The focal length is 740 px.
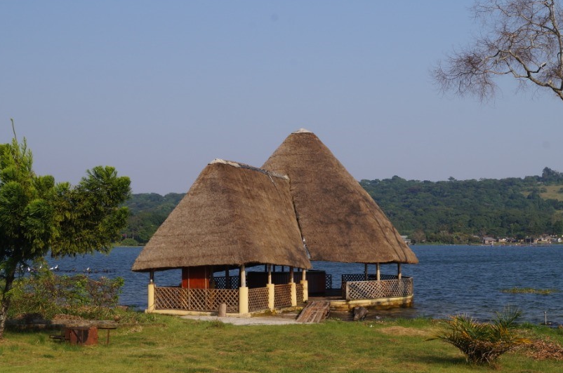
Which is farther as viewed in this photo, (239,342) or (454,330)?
(239,342)

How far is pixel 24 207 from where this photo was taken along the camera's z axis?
60.0ft

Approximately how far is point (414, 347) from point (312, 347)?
273 centimetres

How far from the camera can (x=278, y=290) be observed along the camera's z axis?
1248 inches

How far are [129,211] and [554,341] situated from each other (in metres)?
12.5

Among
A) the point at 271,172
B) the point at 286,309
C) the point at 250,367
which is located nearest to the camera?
the point at 250,367

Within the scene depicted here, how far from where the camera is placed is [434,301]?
148 ft

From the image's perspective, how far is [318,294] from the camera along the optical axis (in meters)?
39.2

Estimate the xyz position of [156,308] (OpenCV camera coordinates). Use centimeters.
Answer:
(-499, 489, 2965)

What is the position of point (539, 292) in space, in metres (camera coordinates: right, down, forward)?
(19.23, 7.93, 54.11)

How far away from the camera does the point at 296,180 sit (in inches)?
1549

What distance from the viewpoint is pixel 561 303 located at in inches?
1766

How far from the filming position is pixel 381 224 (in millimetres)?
37409

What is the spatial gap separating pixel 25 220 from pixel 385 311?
2048 cm

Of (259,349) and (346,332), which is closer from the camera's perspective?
(259,349)

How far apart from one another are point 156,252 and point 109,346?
11.1 meters

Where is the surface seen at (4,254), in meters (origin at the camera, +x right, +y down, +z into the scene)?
(-7.37, 1.83, 20.02)

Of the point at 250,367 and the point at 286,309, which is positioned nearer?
the point at 250,367

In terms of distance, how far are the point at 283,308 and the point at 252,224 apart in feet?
13.3

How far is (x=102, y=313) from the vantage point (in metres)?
23.9

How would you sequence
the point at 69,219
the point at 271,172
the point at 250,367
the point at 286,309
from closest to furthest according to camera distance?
the point at 250,367 → the point at 69,219 → the point at 286,309 → the point at 271,172

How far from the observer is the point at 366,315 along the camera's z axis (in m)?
31.8

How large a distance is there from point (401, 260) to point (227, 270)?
8.72 m
